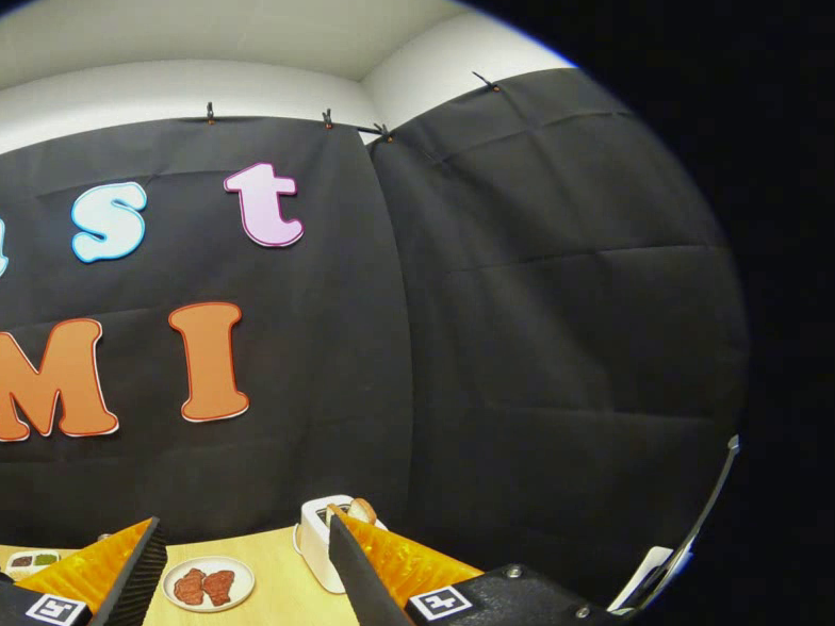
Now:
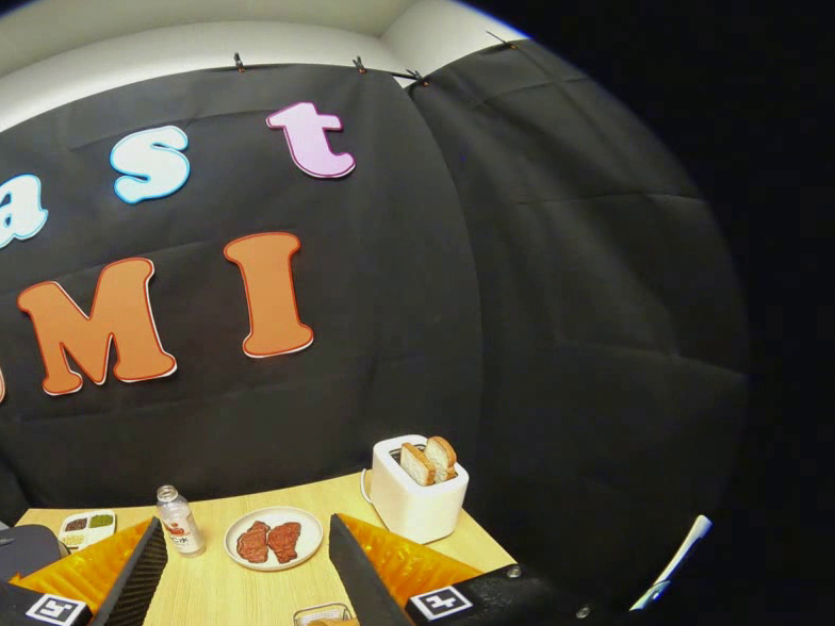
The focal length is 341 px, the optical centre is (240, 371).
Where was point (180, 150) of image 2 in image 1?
[138, 210]
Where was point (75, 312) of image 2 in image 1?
[25, 365]
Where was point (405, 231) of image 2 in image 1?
[344, 301]
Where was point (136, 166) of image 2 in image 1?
[95, 223]
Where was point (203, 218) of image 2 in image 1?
[153, 283]
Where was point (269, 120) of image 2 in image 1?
[227, 183]
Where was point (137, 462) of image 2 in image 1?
[79, 509]
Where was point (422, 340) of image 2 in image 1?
[353, 404]
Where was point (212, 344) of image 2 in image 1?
[153, 406]
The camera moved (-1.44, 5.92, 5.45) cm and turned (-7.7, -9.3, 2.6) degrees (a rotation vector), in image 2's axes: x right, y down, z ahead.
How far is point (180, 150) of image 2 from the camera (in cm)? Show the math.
Same point in image 1: (138, 210)
Lens distortion: too large to triangulate
Depth ~ 63.7 cm
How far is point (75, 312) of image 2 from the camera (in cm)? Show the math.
Same point in image 1: (25, 365)
Lens distortion: too large to triangulate
Depth ~ 72.1 cm
